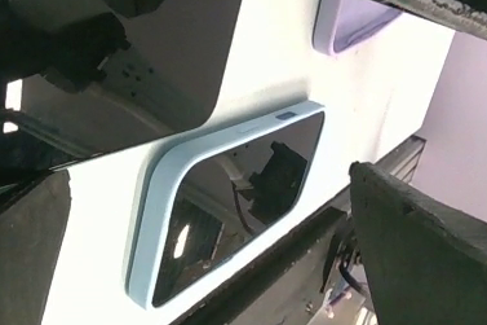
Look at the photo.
Give the along-axis distance from the fingertip plane to the blue-rimmed phone.
3.1 cm

What is the fingertip distance to the purple case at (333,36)?
15.2 cm

how much do we shift the wrist sideways to center the fingers on the blue-rimmed phone
Right by 0.7 cm

